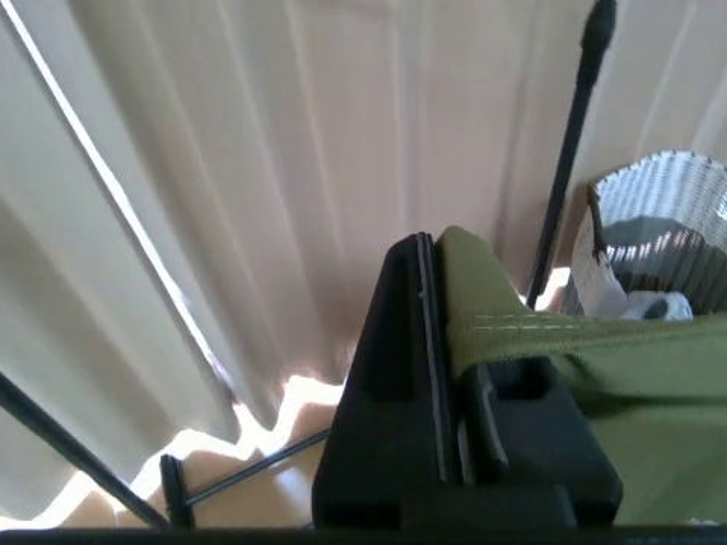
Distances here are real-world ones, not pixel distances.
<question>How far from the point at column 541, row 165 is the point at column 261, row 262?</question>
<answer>57.9 cm</answer>
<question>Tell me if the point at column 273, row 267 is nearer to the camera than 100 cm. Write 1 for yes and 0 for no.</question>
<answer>1</answer>
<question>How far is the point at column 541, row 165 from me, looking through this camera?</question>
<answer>97.0 cm</answer>
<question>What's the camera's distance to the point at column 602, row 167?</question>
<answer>102.5 cm</answer>
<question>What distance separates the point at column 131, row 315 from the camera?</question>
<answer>82.4 cm</answer>
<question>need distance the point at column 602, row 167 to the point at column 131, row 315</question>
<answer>95.7 cm</answer>
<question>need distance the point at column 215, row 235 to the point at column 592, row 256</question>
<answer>63.8 cm</answer>
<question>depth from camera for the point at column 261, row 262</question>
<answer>84.5 cm</answer>
